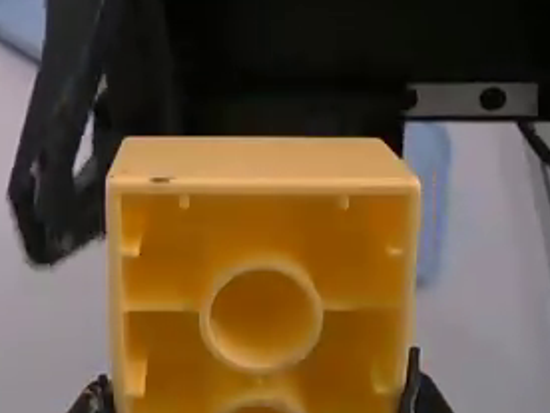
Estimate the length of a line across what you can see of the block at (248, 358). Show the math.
Real span ~ 3.1 cm
Edges: (112, 358), (405, 358)
Apparent span = 405 - 112 = 293 px
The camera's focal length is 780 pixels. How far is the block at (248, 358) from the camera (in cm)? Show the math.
Distance = focal length * real span / apparent span = 780 * 3.1 / 293 = 8.3 cm
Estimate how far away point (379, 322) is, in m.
0.083
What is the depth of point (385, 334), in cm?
8.3
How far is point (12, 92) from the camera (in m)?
0.503
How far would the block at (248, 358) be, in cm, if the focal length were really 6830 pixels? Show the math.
Distance = focal length * real span / apparent span = 6830 * 3.1 / 293 = 72.3 cm
